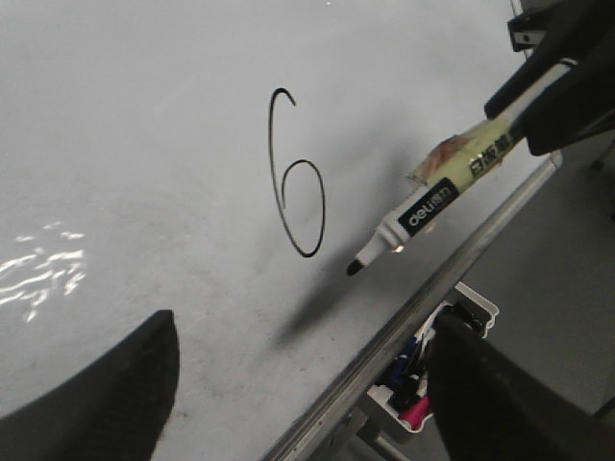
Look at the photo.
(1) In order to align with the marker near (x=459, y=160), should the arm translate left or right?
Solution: Right.
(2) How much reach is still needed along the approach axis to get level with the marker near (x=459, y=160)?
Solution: Roughly 8.5 cm.
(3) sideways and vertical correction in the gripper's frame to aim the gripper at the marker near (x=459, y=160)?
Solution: 6.2 cm to the right and 2.5 cm up.
